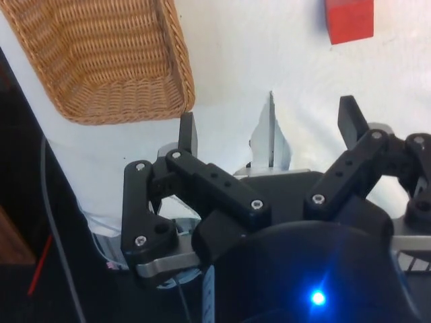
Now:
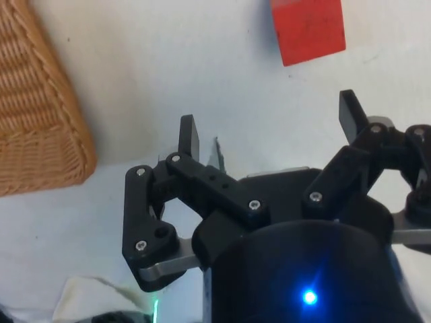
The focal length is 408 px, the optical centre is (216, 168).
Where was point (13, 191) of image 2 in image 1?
[133, 119]
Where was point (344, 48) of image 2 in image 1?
[372, 36]
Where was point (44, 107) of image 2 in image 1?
[156, 62]
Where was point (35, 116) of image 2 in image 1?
[148, 68]
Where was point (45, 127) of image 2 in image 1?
[154, 76]
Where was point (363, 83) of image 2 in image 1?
[381, 58]
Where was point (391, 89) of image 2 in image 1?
[400, 64]
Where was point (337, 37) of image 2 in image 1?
[368, 28]
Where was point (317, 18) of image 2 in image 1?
[357, 15]
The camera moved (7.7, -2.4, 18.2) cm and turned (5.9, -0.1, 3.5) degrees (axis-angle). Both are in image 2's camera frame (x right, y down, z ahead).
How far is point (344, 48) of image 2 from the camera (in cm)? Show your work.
Same point in image 1: (372, 36)
Lens distortion: small
With the camera's turn undone = (372, 36) rotated by (-5.9, 0.1, -3.5) degrees = (362, 72)
Parallax in y = 72 - 48 = 24 px
Pixels from centre = 72 - 168 = -96 px
Depth = (focal length · move down - pixels from centre · move ahead) / parallax = (408 · (-2.4) - (-96) · 18.2) / 24 = (-979.2 - (-1747.2)) / 24 = 768 / 24 = 32.0 cm
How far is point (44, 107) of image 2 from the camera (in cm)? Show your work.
Same point in image 1: (156, 62)
Lens distortion: small
With the camera's turn undone = (156, 62) rotated by (-5.9, 0.1, -3.5) degrees = (153, 110)
Parallax in x = 153 - 44 = 109 px
Pixels from centre = 153 - 216 = -63 px
Depth = (focal length · move right - pixels from centre · move ahead) / parallax = (408 · 7.7 - (-63) · 18.2) / 109 = (3141.6 - (-1146.6)) / 109 = 4288.2 / 109 = 39.3 cm
